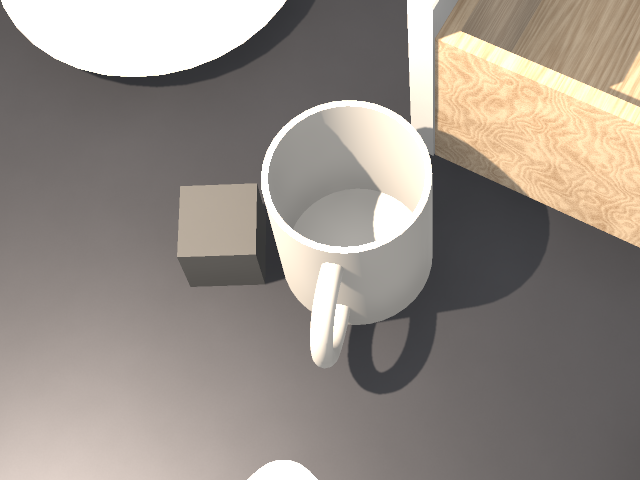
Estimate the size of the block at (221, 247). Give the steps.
True size ≈ 5.0 cm
Edges: (219, 185), (223, 285)
Apparent size = sqrt((223 - 219)^2 + (285 - 185)^2) = 100 px
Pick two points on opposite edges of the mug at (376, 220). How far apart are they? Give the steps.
True size ≈ 7.3 cm
Edges: (277, 248), (431, 206)
Apparent size = sqrt((431 - 277)^2 + (248 - 206)^2) = 160 px
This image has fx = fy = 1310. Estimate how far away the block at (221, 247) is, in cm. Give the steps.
Distance = focal length * true size / apparent size = 1310 * 5.0 / 100 = 65.5 cm
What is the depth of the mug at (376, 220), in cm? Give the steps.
Distance = focal length * true size / apparent size = 1310 * 7.3 / 160 = 59.8 cm
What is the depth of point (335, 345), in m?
0.597
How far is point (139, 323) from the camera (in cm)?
64.2
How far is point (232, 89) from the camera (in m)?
0.692
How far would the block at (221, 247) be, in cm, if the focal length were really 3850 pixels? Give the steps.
Distance = focal length * true size / apparent size = 3850 * 5.0 / 100 = 192.5 cm
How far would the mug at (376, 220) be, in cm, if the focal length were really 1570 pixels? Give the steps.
Distance = focal length * true size / apparent size = 1570 * 7.3 / 160 = 71.6 cm
